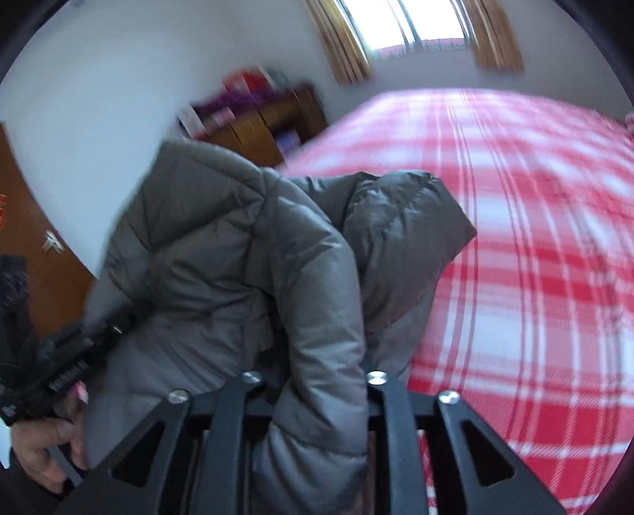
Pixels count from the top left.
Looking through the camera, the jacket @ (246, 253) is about 14.9 cm away.
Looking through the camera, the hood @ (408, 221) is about 12.2 cm away.
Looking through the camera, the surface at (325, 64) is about 159.9 cm away.
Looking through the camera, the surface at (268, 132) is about 154.7 cm away.
